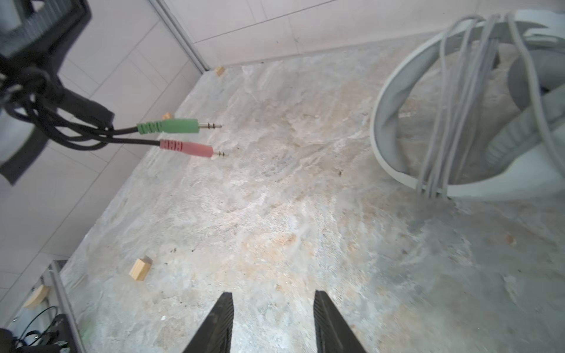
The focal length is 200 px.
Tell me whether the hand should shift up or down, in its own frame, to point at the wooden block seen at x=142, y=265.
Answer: Down
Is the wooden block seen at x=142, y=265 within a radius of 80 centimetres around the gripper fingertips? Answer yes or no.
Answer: Yes
